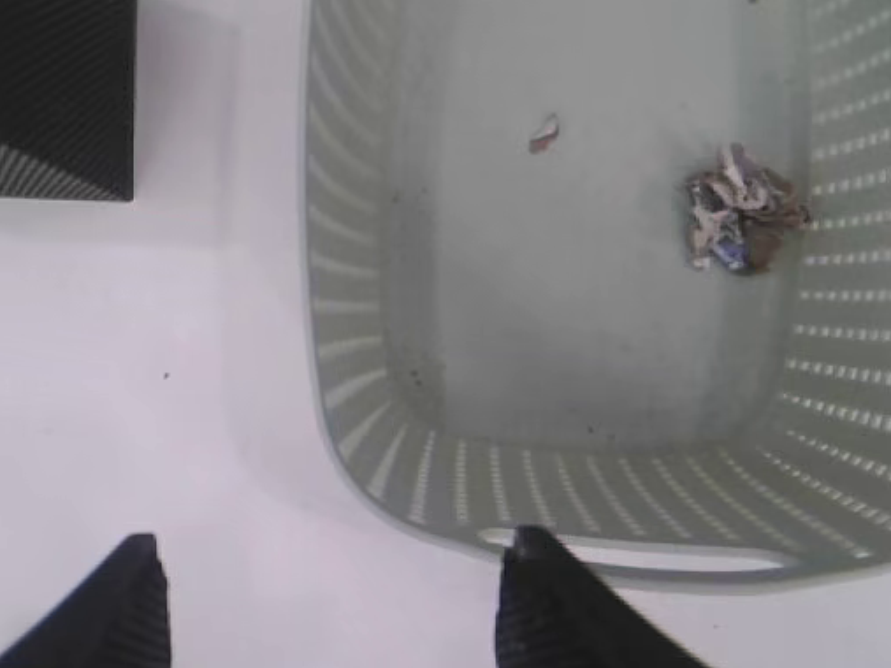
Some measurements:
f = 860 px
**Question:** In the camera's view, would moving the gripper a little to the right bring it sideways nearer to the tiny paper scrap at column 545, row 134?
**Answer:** Yes.

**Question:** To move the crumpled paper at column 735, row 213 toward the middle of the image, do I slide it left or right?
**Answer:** Left.

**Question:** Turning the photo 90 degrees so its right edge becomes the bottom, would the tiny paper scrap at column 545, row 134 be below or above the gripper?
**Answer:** Below.

